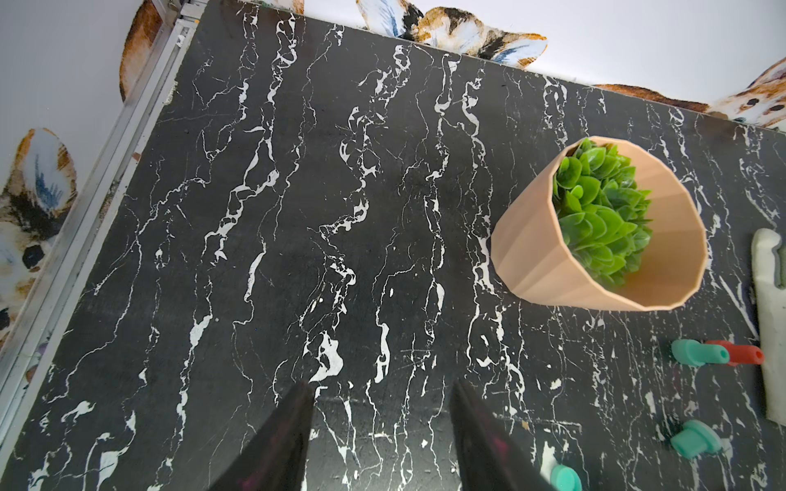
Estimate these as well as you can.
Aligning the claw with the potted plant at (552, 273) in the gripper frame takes 132 mm to the right and 32 mm down.
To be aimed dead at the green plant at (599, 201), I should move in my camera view up.
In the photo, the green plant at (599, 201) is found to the right of the gripper.
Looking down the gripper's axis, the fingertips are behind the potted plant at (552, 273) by 119 mm.
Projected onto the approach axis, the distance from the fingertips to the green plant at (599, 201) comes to 133 mm.
